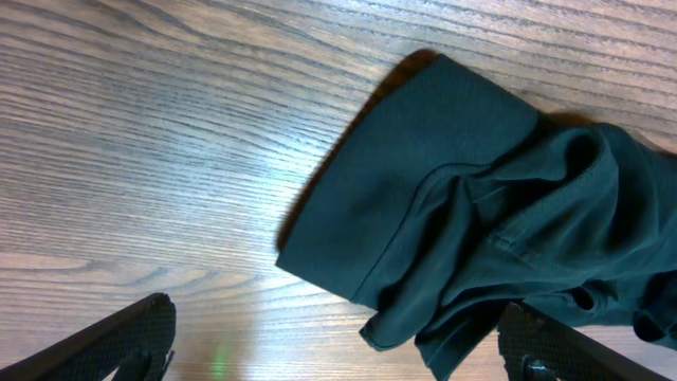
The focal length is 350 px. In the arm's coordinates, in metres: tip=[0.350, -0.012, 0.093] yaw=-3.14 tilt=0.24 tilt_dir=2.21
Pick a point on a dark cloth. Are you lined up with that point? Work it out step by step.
Dark cloth: at (480, 207)
Spot straight below the gripper: (310, 136)
Offset right in the image: about 0.102 m
Offset up in the image: about -0.050 m
Image right, in the arm's axes = (cos(yaw), sin(yaw)) = (cos(-3.14), sin(-3.14)) = (-1.000, -0.002)
Image up, in the arm's axes = (-sin(yaw), cos(yaw)) = (0.002, -1.000)
Move = offset right * image right + offset up * image up = 0.102 * (-1.000, -0.002) + (-0.050) * (0.002, -1.000) = (-0.102, 0.050) m
Target = tip + move = (0.350, -0.012) + (-0.102, 0.050) = (0.248, 0.038) m
Distance to move = sqrt((-0.102)^2 + 0.050^2) = 0.114 m
Lined up (within 0.02 m)? 0.114 >= 0.02, so no
